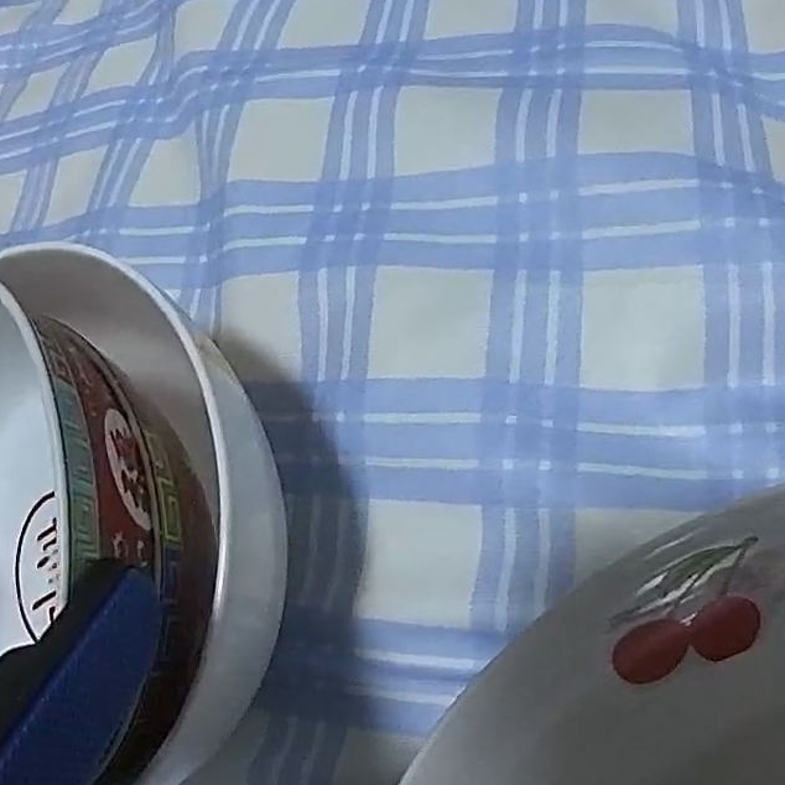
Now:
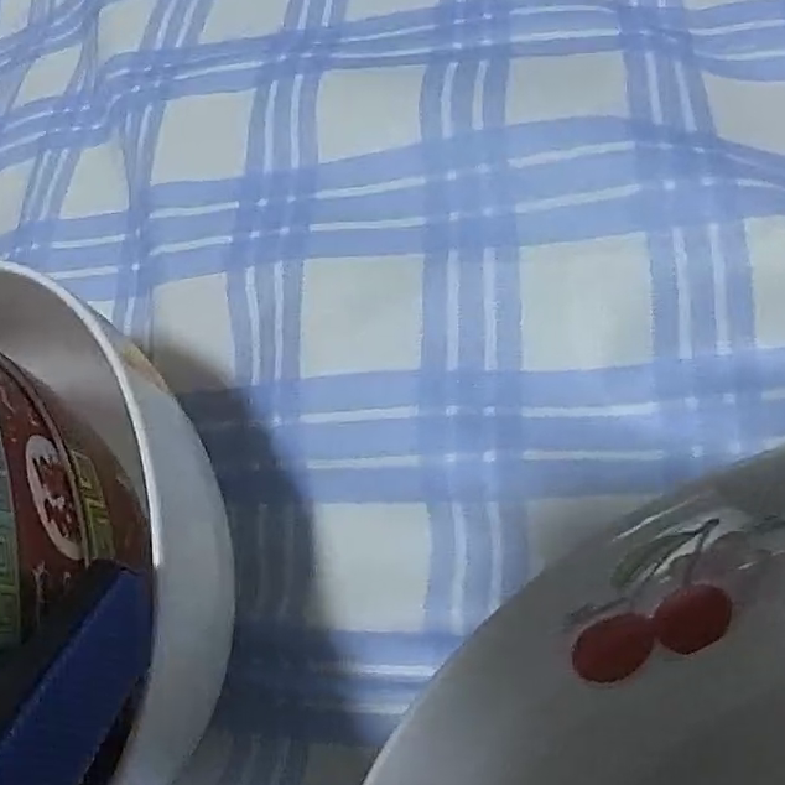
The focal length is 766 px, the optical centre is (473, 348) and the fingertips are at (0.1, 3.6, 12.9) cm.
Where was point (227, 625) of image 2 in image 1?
[276, 609]
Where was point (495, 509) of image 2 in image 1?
[546, 515]
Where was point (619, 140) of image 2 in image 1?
[683, 177]
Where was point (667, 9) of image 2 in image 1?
[733, 51]
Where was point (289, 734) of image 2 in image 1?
[326, 718]
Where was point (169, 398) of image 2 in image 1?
[237, 387]
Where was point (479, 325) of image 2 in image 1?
[541, 341]
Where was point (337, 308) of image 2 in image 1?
[406, 315]
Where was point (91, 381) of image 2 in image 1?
[162, 365]
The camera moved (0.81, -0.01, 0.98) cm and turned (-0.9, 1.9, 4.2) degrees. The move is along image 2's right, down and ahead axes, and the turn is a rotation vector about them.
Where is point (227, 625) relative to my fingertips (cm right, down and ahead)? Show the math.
Match in image 1: (276, 609)
Lens distortion: too large to triangulate
Estimated depth ≈ 13.5 cm
Right of the camera ≈ -4.7 cm
Down from the camera ≈ 5.3 cm
From the fingertips = (right, down, depth) - fingertips = (-4.7, 5.3, 13.5) - (0.1, 3.6, 12.9) = (-4.8, 1.7, 0.6) cm
Is that point where the fingertips would close? maybe
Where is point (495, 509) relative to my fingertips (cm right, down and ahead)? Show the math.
Match in image 1: (546, 515)
Lens distortion: small
Corrected for the turn = (546, 515) rotated by (0.9, -1.9, -4.2) degrees = (532, 497)
Shift in x = 532 - 495 = 37 px
Pixels from centre = 532 - 473 = 59 px
Depth = (focal length · move right - pixels from centre · move ahead) / shift = (766 · 0.81 - 59 · 0.98) / 37 = (620.46 - 57.82) / 37 = 562.64 / 37 = 15.2 cm
Right of the camera = (x - centre x) · depth / focal length = (495 - 473) · 15.2 / 766 = 0.4 cm
Down from the camera = (y - centre y) · depth / focal length = (509 - 348) · 15.2 / 766 = 3.2 cm
From the fingertips = (right, down, depth) - fingertips = (0.4, 3.2, 15.2) - (0.1, 3.6, 12.9) = (0.3, -0.4, 2.3) cm
Is that point where the fingertips would close? no
